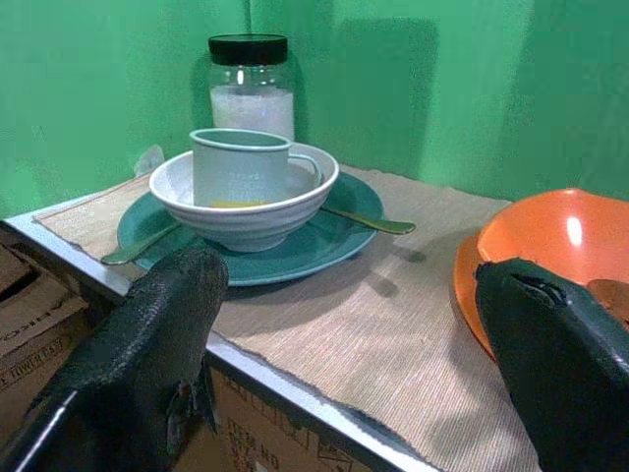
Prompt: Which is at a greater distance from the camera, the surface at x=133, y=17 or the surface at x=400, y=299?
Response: Probably the surface at x=133, y=17.

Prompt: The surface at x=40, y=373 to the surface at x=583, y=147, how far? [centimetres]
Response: Looks like 68.4 cm.

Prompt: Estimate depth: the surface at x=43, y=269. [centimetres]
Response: I'd say 60.8 cm.

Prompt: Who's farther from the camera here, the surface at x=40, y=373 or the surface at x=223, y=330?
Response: The surface at x=40, y=373, I'd say.

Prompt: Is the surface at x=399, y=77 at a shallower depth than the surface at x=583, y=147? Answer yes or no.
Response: no

